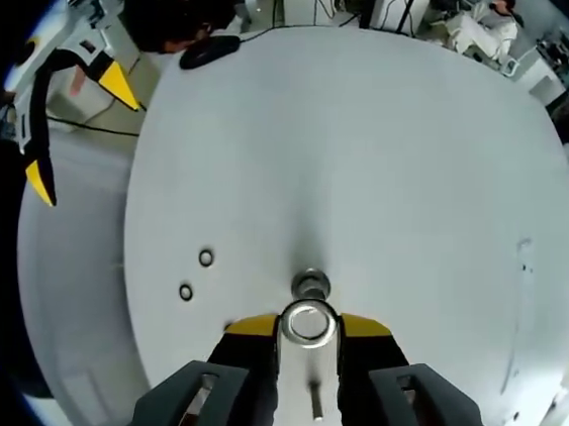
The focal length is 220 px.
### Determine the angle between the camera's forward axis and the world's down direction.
14°

